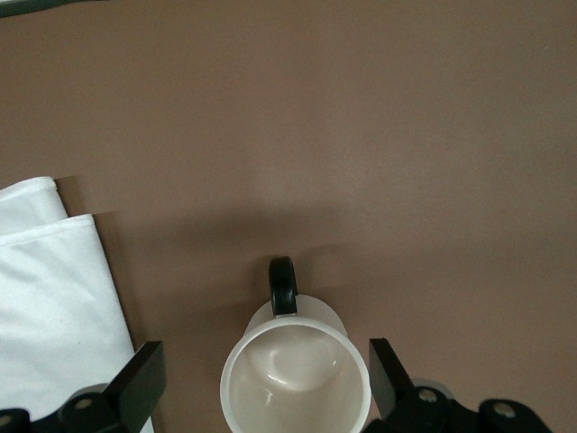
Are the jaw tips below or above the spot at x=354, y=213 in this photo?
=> In the photo, the jaw tips are below the spot at x=354, y=213.
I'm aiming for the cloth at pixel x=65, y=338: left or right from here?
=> My answer: left.
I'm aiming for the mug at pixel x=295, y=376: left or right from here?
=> My answer: right.
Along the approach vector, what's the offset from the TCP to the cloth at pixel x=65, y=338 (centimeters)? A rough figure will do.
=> 14 cm along the approach axis.
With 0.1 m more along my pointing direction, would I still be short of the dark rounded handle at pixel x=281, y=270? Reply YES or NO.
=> NO
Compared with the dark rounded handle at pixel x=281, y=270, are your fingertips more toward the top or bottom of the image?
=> The fingertips are nearer the bottom of the image than the dark rounded handle at pixel x=281, y=270.
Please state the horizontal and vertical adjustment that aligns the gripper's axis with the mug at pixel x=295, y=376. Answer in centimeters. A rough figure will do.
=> Go 2 cm right and 9 cm down.
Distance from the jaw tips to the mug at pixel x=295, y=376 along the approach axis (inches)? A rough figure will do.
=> Close to 5 in.
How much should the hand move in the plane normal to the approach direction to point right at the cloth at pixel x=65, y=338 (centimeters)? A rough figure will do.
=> Go 19 cm left and 6 cm down.
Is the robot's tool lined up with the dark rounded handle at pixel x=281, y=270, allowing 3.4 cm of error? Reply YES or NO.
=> YES
